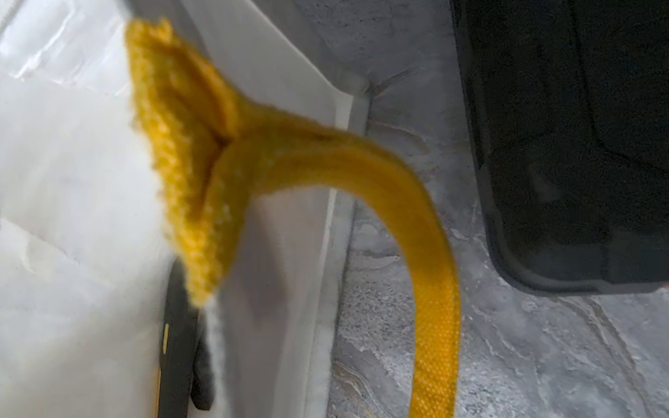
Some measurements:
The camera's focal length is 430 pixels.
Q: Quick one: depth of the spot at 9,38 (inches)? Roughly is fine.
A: 5 in
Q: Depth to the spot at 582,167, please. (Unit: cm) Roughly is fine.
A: 18 cm
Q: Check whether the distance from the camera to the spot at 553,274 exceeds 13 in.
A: nope
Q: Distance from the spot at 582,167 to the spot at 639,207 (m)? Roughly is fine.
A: 0.02 m
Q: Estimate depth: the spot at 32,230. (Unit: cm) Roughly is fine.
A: 21 cm
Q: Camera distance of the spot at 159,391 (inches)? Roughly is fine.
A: 11 in
